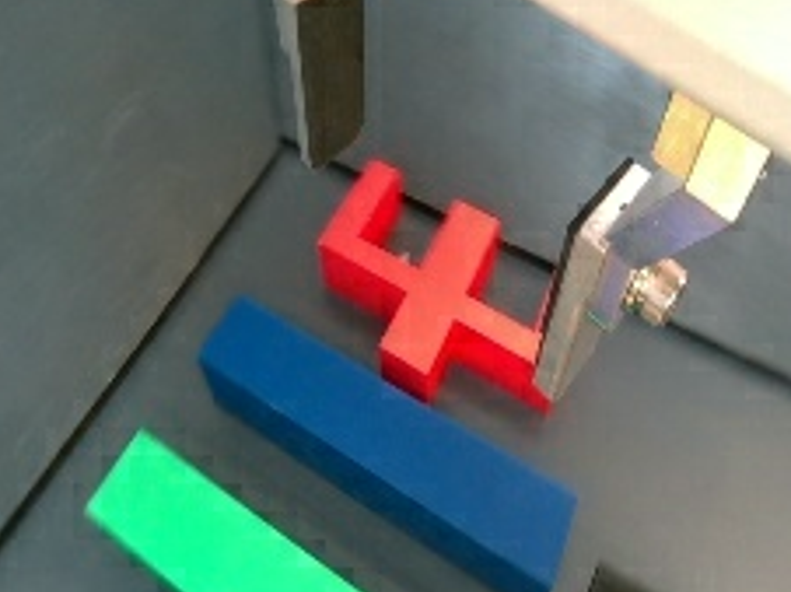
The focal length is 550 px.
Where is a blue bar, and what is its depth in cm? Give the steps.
Position in the image: (481, 506)
Edges: (212, 332), (558, 558)
Apparent size = √((558 - 212)² + (558 - 332)²) = 413 px
Actual size ≈ 19.6 cm
Depth = focal length × actual size / apparent size = 550 × 19.6 / 413 = 26.1 cm
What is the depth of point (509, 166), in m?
0.36
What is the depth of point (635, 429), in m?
0.31
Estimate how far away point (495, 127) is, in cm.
36.1
